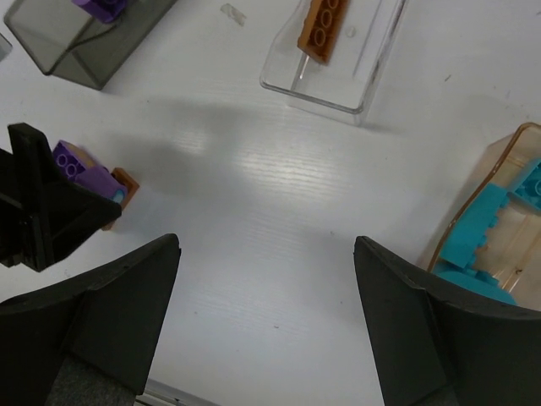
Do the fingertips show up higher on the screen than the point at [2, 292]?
yes

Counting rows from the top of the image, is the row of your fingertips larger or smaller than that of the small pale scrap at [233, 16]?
larger

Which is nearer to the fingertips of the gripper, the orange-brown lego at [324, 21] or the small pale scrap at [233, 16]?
the orange-brown lego

